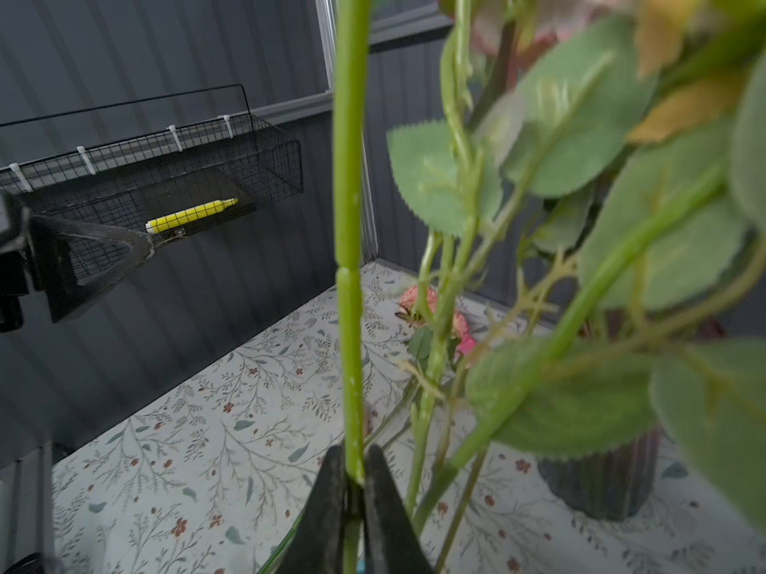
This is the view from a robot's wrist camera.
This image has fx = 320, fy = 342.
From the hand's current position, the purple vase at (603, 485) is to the right.
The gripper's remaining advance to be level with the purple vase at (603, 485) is 5.0 in.
